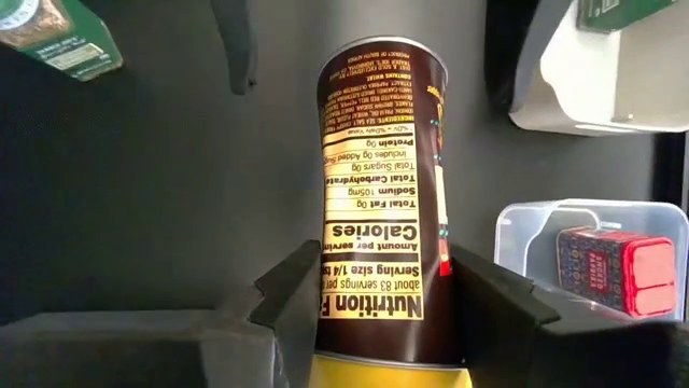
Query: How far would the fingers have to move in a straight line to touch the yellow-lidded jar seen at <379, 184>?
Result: Close to 2.4 cm.
